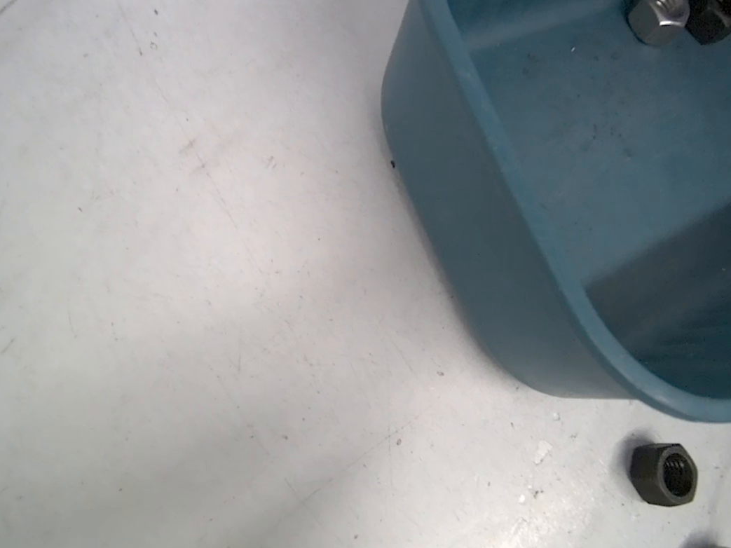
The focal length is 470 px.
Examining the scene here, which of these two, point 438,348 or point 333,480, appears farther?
point 438,348

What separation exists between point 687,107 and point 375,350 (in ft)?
0.642

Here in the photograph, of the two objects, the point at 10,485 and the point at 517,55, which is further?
the point at 517,55

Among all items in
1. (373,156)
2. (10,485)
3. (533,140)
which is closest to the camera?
(10,485)

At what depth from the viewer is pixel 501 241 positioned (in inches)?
5.11

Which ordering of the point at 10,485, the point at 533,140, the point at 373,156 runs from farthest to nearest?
the point at 533,140 > the point at 373,156 > the point at 10,485

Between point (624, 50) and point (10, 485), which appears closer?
point (10, 485)

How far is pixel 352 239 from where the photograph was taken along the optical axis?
169 millimetres

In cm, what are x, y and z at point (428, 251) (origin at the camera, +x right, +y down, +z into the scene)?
(2.3, -0.7, 17.8)

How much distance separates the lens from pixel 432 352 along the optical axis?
169mm

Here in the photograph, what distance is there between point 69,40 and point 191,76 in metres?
0.038

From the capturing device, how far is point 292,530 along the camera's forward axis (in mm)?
138

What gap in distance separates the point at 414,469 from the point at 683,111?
20.7cm

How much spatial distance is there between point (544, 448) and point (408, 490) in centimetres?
5.7

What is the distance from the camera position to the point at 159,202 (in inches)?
5.92

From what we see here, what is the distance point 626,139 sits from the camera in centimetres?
22.4

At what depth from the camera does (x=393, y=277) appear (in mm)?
171

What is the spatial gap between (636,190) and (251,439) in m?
0.190

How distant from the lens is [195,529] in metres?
0.129

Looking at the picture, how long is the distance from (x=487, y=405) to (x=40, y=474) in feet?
0.470

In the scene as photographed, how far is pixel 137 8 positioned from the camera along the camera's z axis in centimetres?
16.4

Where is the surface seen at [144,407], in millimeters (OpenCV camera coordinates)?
(-66, 37, 133)

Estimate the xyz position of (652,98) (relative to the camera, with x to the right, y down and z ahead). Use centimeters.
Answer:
(13.2, -7.4, 23.6)
